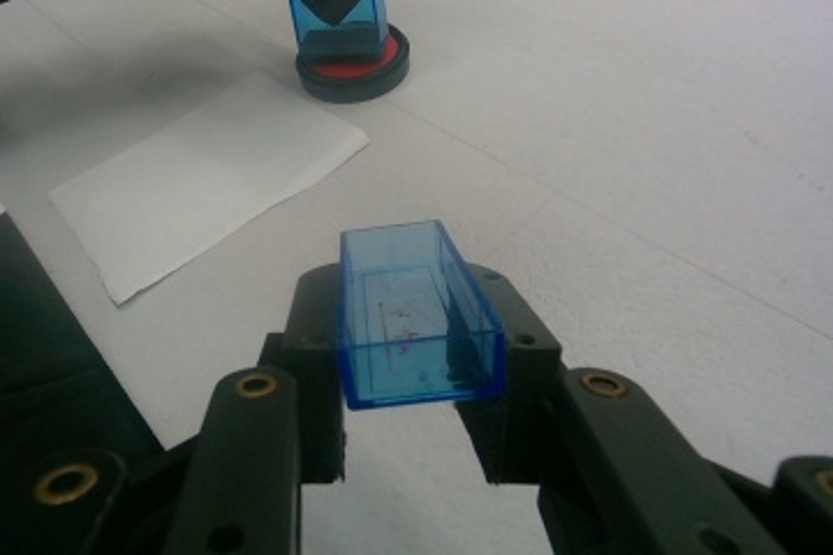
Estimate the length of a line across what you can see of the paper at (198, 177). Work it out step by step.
True size: about 14.9 cm
Endpoints: (84, 248), (315, 107)
Size in the image = sqrt((315 - 84)^2 + (248 - 107)^2) = 271 px
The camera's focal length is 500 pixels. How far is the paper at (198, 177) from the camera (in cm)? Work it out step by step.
Depth = focal length * true size / size in the image = 500 * 14.9 / 271 = 27.5 cm
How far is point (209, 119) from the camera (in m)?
0.304
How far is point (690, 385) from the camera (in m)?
0.176
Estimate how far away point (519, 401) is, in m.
0.076
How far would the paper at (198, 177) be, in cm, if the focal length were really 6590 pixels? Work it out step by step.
Depth = focal length * true size / size in the image = 6590 * 14.9 / 271 = 362.3 cm
